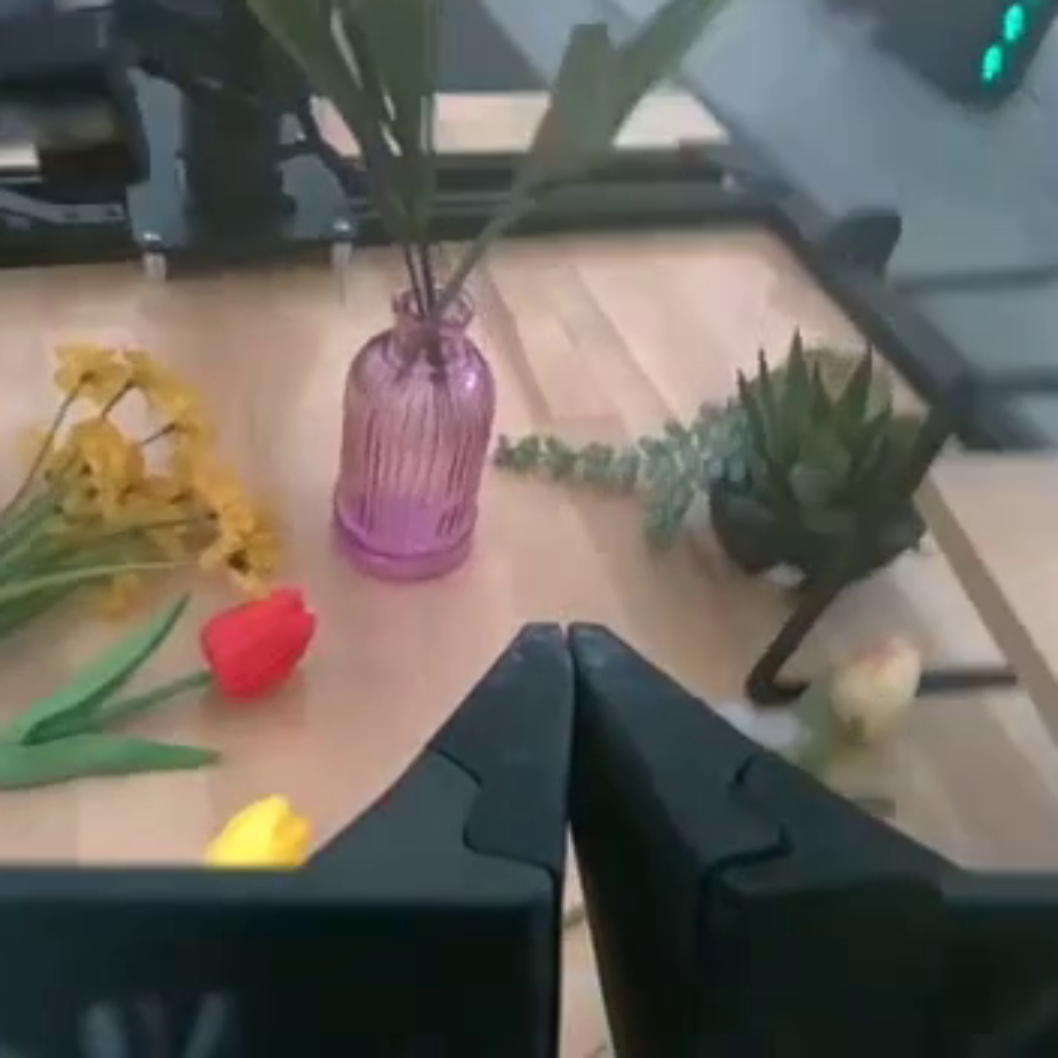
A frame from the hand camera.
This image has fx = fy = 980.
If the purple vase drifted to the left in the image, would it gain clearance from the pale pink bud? Yes
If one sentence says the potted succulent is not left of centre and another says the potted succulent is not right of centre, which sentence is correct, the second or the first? The first
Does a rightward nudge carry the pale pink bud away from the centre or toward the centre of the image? Away from the centre
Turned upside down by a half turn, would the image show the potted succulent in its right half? No
